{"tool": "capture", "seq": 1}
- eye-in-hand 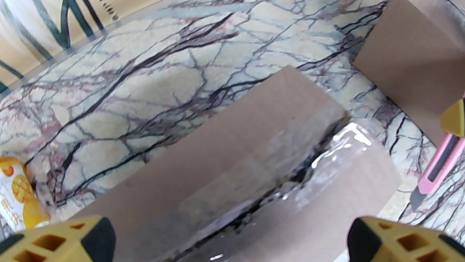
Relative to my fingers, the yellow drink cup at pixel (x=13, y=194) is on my left.
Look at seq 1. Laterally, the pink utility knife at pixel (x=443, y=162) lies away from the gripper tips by 8.9 inches right.
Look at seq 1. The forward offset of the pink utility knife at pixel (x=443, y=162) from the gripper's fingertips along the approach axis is 3.3 inches.
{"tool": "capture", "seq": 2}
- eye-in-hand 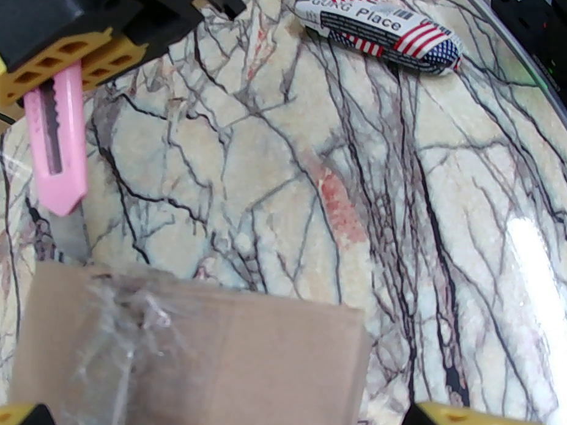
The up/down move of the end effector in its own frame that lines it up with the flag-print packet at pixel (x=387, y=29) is 3.9 inches up.
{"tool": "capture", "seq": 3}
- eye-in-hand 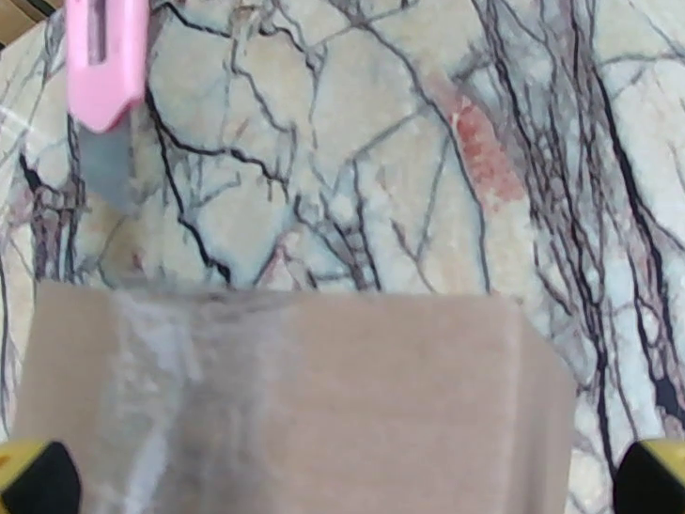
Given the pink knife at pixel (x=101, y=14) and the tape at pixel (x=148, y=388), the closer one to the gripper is the tape.
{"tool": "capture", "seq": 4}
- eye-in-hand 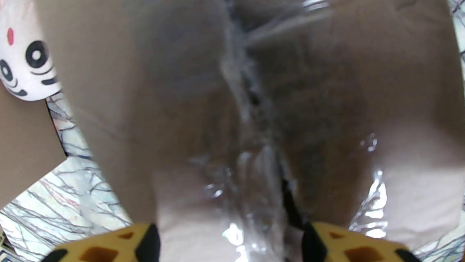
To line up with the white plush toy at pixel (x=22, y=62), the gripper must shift left.
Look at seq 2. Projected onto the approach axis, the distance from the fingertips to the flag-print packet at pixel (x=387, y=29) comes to 10.2 inches.
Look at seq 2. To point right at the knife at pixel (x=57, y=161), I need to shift 2.3 inches left and 1.5 inches up.
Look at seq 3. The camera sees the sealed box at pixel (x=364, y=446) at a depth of 4.2 inches.
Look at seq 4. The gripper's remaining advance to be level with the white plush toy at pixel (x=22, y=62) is 4.1 inches.
